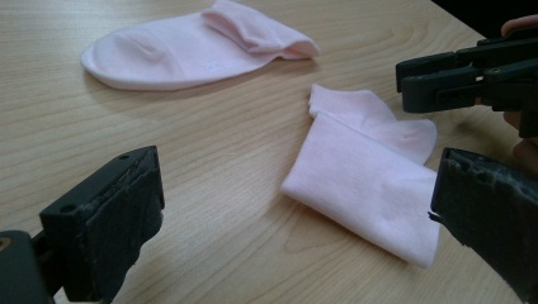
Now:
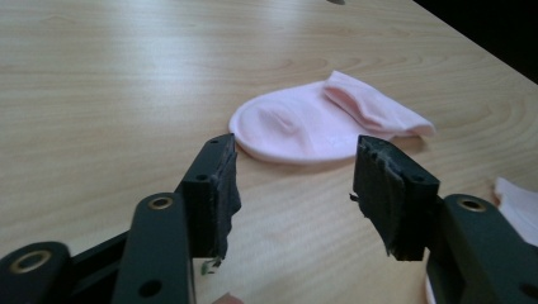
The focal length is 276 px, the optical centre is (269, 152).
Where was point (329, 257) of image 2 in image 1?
[189, 172]
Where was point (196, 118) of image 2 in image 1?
[43, 53]
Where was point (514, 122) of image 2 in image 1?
[414, 42]
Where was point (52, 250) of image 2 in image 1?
on the gripper
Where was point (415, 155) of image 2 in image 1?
[303, 75]
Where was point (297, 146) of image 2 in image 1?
[165, 72]
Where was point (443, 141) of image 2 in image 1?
[337, 62]
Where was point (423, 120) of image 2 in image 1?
[302, 37]
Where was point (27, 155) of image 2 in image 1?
out of view
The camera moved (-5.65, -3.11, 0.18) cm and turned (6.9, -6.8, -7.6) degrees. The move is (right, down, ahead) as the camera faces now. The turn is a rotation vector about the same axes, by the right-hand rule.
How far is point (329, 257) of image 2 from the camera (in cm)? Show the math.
Match in image 1: (189, 172)
Lens distortion: small
With the camera's turn undone = (189, 172) rotated by (-6.9, 6.8, 7.6) degrees = (219, 196)
Shift in x = 219 - 329 = -110 px
Pixels from centre = 219 - 269 = -50 px
Depth = (focal length * move right - pixels from centre * move ahead) / shift = (276 * (-5.65) - (-50) * 0.18) / (-110) = (-1559.4 - (-9)) / (-110) = -1550.4 / (-110) = 14.1 cm
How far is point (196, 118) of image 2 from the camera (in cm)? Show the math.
Match in image 1: (43, 53)
Lens distortion: small
With the camera's turn undone = (43, 53) rotated by (-6.9, 6.8, 7.6) degrees = (111, 72)
Shift in x = 111 - 196 = -85 px
Pixels from centre = 111 - 269 = -158 px
Depth = (focal length * move right - pixels from centre * move ahead) / shift = (276 * (-5.65) - (-158) * 0.18) / (-85) = (-1559.4 - (-28.44)) / (-85) = -1530.96 / (-85) = 18.0 cm
